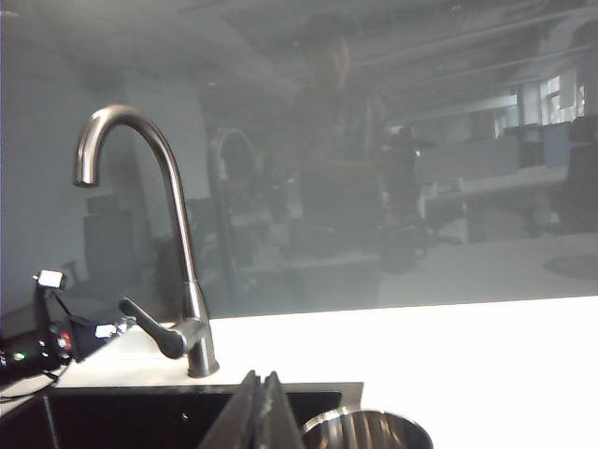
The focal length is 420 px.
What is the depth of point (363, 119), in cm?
61.9
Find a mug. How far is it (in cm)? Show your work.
Position in the image: (366, 431)
Opposite edges: (303, 427), (421, 427)
Size in the image = 421 - 303 = 118 px
Real size ≈ 7.5 cm
Depth = focal length × real size / size in the image = 420 × 7.5 / 118 = 26.7 cm
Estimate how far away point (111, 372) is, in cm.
69.4
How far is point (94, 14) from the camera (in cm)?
68.9
